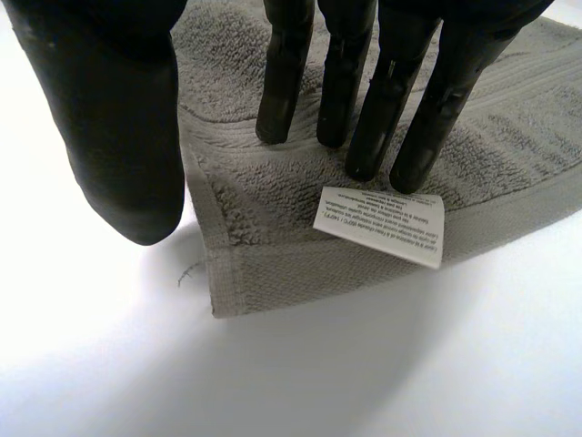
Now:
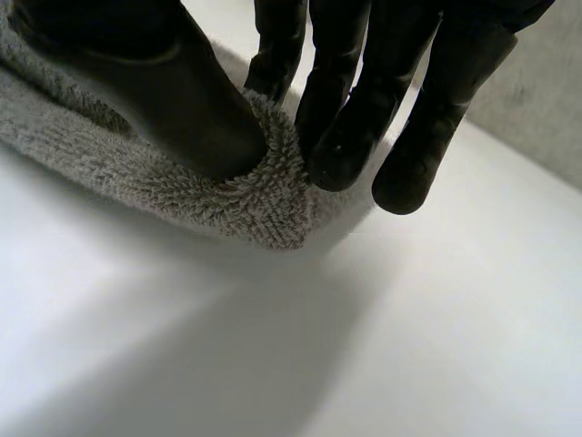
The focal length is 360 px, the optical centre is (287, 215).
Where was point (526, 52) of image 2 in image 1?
out of view
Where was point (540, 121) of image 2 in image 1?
out of view
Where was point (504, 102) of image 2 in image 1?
out of view
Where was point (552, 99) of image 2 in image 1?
out of view
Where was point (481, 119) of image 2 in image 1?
out of view
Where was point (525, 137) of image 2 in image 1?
out of view
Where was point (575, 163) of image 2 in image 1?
out of view
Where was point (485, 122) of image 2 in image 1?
out of view
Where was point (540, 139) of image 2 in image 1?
out of view
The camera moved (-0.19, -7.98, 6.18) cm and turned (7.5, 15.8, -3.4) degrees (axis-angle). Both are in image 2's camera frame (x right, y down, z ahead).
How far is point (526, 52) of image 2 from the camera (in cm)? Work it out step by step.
Match in image 1: out of view, so can't triangulate
Depth by eye ≈ 54.4 cm
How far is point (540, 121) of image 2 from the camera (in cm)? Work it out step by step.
Match in image 1: out of view, so can't triangulate
Depth by eye ≈ 56.0 cm
